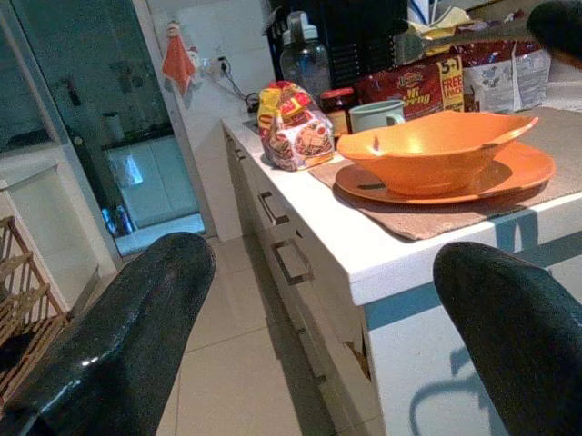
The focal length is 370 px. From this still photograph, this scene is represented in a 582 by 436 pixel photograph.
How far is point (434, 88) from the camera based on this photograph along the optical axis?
25.17 inches

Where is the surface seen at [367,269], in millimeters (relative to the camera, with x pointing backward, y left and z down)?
(-293, -58, 41)

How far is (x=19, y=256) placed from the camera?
1437 millimetres

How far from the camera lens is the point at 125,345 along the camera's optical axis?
0.196ft

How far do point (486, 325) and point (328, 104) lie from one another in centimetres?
63.6

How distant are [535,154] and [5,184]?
1.697 metres

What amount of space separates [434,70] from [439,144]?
0.261m

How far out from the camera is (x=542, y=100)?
2.189 ft

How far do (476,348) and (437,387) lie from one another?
13.56 inches

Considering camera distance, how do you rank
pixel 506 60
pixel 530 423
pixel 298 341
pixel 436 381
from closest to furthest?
pixel 530 423 < pixel 436 381 < pixel 506 60 < pixel 298 341

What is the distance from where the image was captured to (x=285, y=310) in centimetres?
144.1

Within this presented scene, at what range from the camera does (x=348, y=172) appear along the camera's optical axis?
50.2 centimetres

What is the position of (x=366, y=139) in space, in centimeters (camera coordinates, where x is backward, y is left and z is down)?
(-44.9, -8.6, -9.6)

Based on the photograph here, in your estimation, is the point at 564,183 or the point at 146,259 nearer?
the point at 146,259

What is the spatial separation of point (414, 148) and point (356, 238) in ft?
0.566

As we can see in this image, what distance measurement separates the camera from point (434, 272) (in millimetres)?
104

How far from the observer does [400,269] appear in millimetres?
298

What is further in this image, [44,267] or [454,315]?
[44,267]

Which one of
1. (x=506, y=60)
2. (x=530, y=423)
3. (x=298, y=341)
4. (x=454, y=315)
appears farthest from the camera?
(x=298, y=341)

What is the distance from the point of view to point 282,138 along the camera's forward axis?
59.5 centimetres

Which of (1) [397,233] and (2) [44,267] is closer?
(1) [397,233]

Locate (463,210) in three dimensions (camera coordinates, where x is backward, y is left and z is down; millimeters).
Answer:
(-340, -155, -7)

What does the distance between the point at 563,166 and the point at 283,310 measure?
1.185m
